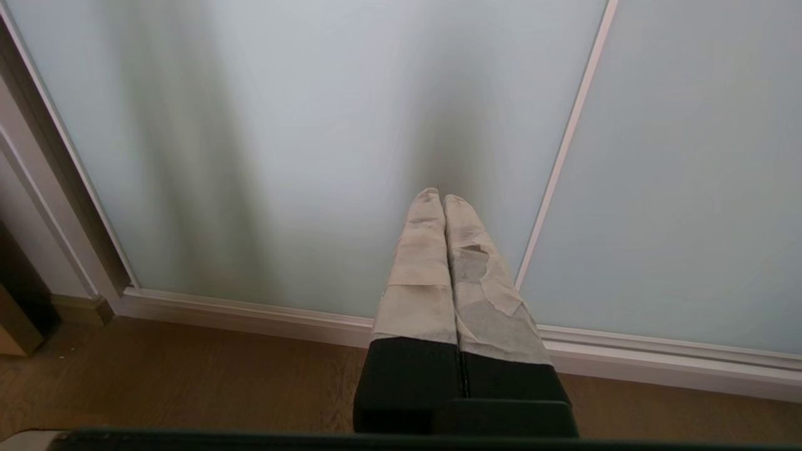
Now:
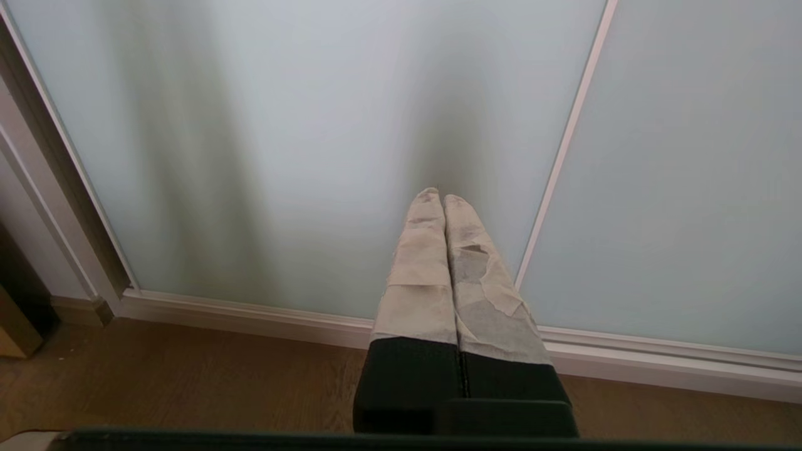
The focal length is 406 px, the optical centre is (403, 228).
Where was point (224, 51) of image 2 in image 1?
[224, 49]
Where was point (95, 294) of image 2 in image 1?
[96, 293]
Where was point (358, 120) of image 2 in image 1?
[358, 119]
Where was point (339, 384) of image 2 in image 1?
[340, 383]
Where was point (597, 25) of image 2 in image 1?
[599, 24]
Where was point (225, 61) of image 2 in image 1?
[225, 59]
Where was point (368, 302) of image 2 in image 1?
[368, 301]
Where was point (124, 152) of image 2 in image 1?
[124, 151]
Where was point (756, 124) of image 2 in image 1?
[759, 123]
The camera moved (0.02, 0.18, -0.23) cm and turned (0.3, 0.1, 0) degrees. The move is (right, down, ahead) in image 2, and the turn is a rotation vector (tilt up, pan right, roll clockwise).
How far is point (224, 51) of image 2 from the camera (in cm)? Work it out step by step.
Same point in image 1: (224, 49)
Lens distortion: small
Corrected for the turn = (224, 49) rotated by (-0.3, -0.1, 0) degrees = (224, 51)
Parallax in x = 224 - 224 = 0 px, too small to triangulate
Depth: about 57.6 cm
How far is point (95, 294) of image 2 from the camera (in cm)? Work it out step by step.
Same point in image 1: (96, 293)
Lens distortion: small
Corrected for the turn = (96, 293) rotated by (-0.3, -0.1, 0) degrees = (95, 295)
Parallax in y = 295 - 294 = 1 px, too small to triangulate
Depth: about 92.3 cm
